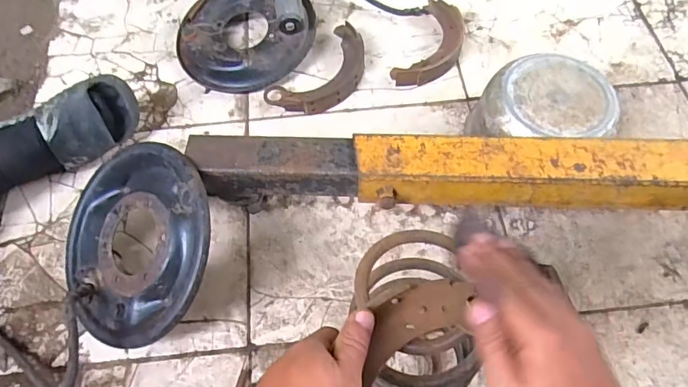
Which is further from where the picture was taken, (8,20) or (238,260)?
(8,20)

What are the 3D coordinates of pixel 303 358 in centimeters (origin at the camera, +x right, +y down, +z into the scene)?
(-2.7, 11.1, 32.8)

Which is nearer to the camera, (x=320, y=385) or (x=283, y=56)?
(x=320, y=385)

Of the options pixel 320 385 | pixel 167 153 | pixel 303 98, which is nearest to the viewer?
pixel 320 385

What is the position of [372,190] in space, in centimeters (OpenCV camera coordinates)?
(3.8, -0.5, 64.5)

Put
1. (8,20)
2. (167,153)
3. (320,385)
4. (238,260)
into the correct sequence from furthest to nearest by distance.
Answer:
(8,20) → (238,260) → (167,153) → (320,385)

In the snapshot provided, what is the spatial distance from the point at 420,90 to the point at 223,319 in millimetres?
523

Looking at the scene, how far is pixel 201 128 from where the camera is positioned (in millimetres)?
873

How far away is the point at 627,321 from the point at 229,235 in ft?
1.974

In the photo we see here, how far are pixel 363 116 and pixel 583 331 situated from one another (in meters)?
0.605

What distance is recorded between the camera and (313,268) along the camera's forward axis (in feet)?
2.423

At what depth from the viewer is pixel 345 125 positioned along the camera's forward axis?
85.5 centimetres

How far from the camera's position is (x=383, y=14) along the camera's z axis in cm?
98.8

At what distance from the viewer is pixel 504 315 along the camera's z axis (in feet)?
1.053

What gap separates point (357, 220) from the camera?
77.8 centimetres

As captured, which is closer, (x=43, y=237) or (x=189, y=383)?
(x=189, y=383)

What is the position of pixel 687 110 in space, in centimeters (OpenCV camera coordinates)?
(61.1, -14.7, 86.7)

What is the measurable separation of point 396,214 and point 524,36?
0.466 m

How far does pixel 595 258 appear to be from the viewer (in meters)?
0.746

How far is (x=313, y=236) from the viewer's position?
76.3cm

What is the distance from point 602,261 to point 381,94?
0.459 metres

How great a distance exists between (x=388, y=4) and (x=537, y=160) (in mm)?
529

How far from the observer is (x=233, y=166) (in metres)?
0.638
